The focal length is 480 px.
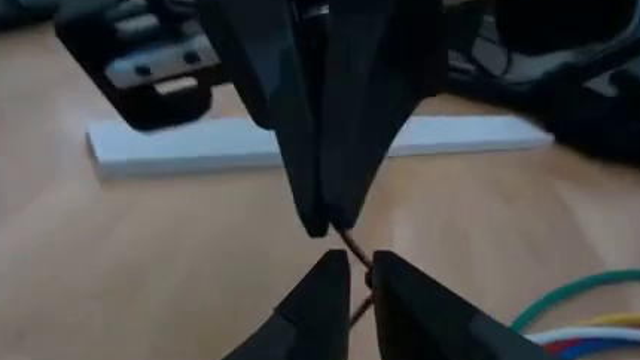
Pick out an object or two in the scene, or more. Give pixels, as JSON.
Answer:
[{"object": "ziptie", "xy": [353, 249]}]

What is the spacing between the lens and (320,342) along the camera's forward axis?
2.57 inches

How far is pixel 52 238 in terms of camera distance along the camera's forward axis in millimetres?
202

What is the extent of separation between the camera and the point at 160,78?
18.6 centimetres

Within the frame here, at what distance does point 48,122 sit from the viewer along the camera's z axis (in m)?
0.29

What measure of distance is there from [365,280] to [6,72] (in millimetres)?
300

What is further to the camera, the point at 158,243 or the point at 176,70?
the point at 158,243

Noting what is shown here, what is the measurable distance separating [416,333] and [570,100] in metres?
0.48

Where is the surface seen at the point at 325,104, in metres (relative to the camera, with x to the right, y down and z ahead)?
(0.001, -0.018, 0.115)

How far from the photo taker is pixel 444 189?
1.065ft

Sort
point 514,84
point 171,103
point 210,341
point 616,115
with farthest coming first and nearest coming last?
point 514,84 → point 616,115 → point 171,103 → point 210,341

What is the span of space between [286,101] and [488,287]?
0.16 metres

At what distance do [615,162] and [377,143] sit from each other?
424mm

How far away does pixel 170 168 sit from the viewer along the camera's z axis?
0.27 metres

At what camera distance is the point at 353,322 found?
187mm

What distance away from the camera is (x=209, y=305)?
18.8 cm

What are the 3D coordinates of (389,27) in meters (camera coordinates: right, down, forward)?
(0.018, -0.039, 0.123)

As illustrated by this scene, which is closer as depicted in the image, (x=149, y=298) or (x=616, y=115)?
(x=149, y=298)
